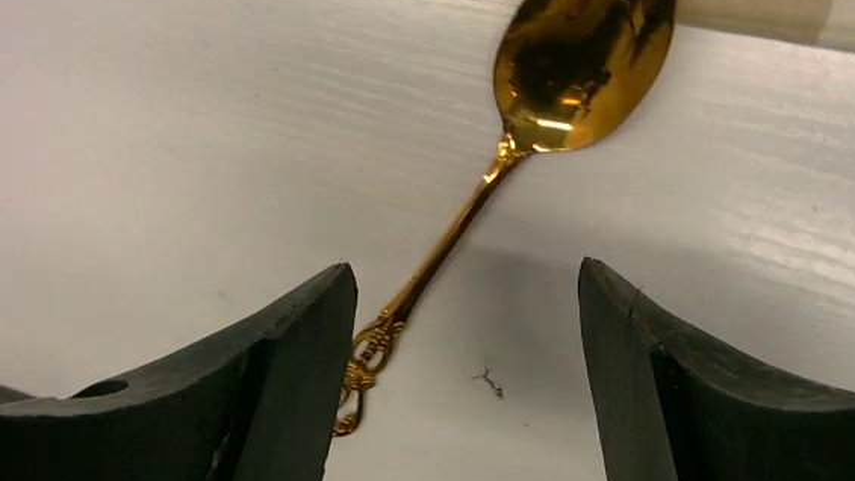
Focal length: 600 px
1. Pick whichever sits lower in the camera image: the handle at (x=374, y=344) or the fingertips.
the handle at (x=374, y=344)
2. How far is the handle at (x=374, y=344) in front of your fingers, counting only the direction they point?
17 mm
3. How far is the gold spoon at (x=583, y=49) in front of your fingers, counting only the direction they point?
49 mm
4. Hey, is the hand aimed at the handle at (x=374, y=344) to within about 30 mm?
no
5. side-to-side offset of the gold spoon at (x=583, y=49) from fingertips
right by 30 mm
